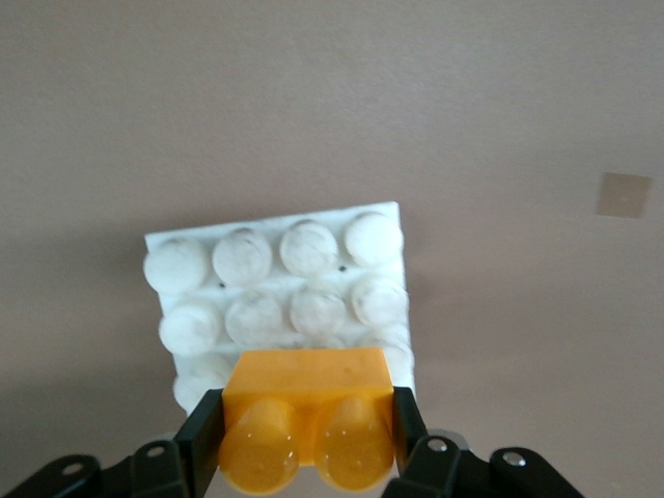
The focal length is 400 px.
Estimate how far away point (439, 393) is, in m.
0.24
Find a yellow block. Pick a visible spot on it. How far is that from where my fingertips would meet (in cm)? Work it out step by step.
Where the fingertips would meet: at (310, 405), depth: about 16.4 cm
Yellow block: at (301, 407), depth: about 14.1 cm
Forward = object depth - fingertip depth = 14.1 - 16.4 = -2.3 cm
Right of the fingertips: about -0.2 cm
Down from the fingertips: about -0.8 cm
Total distance = sqrt(forward^2 + right^2 + down^2) = sqrt((-2.3)^2 + (-0.2)^2 + (-0.8)^2) = 2.4 cm
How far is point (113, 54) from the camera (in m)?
0.18
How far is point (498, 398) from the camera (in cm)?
24.0
